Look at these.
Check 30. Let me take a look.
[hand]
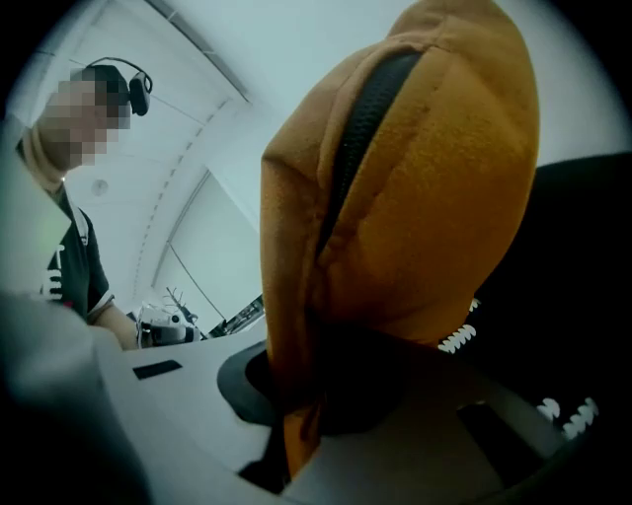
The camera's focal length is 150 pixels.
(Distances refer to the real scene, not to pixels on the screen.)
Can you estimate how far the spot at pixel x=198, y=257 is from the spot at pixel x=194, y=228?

about 0.43 m

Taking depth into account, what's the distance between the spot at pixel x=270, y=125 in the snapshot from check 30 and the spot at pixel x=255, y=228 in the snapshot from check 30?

about 1.14 m

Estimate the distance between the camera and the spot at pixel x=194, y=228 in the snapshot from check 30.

about 1.75 m

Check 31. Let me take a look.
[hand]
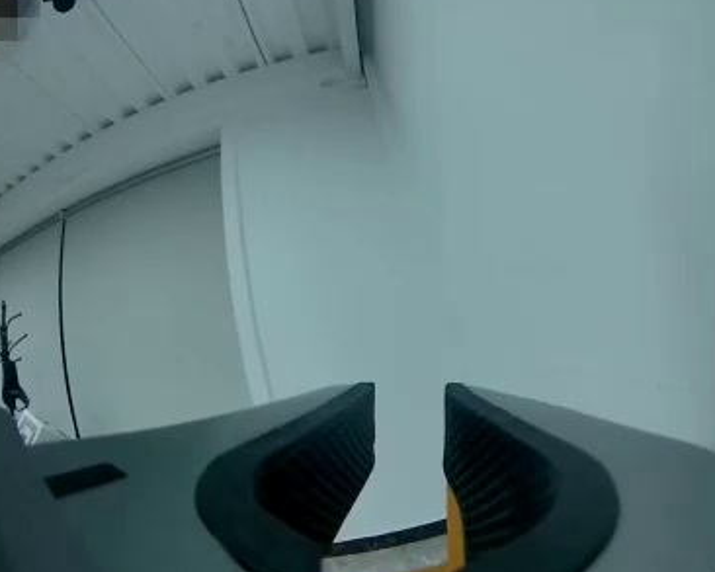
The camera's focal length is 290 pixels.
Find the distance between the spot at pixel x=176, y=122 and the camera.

about 1.54 m

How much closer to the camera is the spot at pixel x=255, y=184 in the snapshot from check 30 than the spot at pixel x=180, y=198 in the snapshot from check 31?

0.26 m

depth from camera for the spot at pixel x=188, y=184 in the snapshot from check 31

about 1.69 m

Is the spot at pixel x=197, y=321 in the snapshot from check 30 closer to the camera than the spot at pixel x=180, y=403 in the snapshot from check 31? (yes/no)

no

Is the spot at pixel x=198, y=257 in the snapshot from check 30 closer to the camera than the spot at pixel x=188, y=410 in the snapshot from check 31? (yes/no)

no

